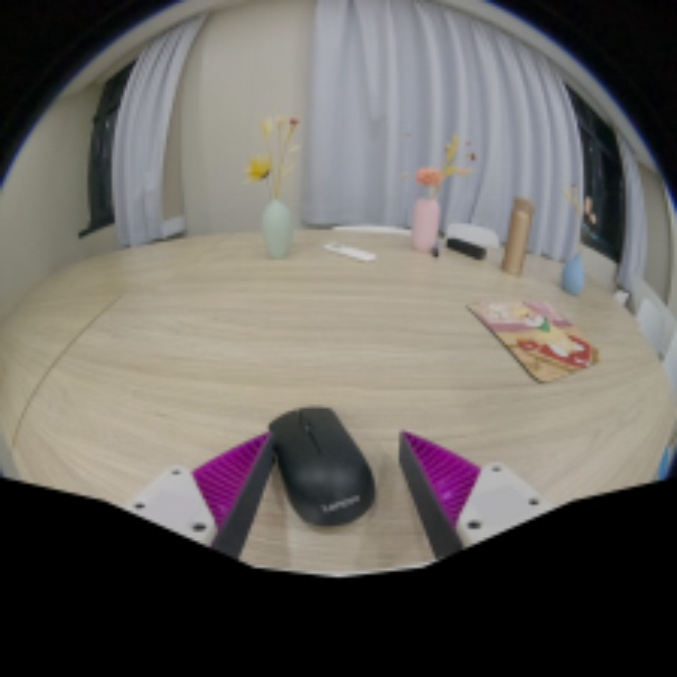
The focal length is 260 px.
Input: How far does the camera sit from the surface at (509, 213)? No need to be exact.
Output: 109 cm
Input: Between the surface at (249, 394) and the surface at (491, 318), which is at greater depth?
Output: The surface at (491, 318)
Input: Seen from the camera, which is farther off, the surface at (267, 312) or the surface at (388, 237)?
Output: The surface at (388, 237)
